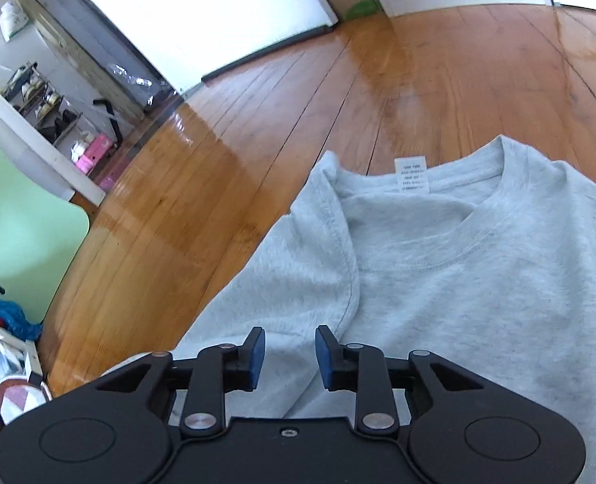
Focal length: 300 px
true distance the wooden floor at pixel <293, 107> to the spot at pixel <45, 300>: 83.1 cm.
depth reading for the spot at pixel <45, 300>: 64.3 cm.
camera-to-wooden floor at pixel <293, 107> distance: 46.6 cm.
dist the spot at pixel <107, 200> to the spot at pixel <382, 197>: 92.3 cm.
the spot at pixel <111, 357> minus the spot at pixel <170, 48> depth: -81.3 cm.
